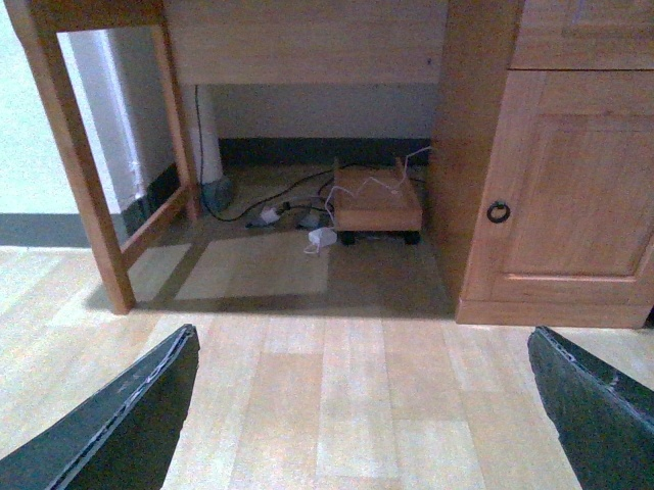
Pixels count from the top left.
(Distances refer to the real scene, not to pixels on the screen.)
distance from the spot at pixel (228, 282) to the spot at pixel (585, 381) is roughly 40.1 inches
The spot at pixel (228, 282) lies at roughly 41.3 inches from the camera.
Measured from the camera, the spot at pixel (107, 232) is 33.2 inches away.
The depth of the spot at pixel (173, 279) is 41.9 inches.
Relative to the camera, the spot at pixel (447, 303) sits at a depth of 38.0 inches.
